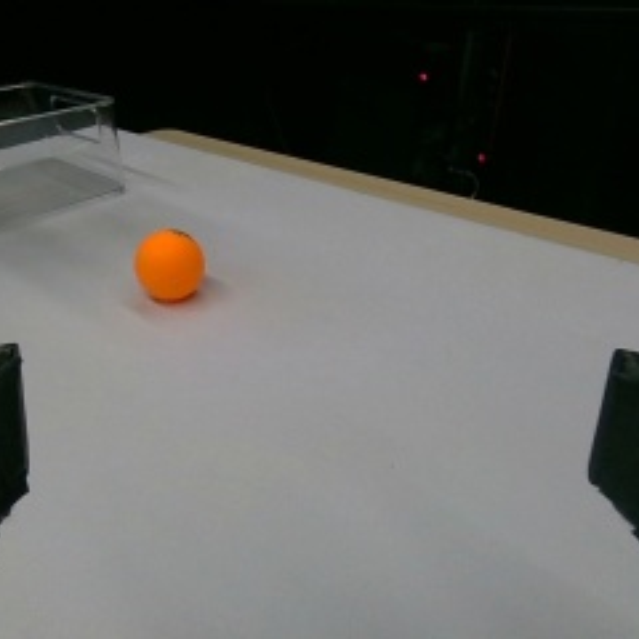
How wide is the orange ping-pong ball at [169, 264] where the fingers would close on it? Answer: roughly 3.9 cm
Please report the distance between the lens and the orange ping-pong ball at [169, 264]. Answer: roughly 31.9 cm
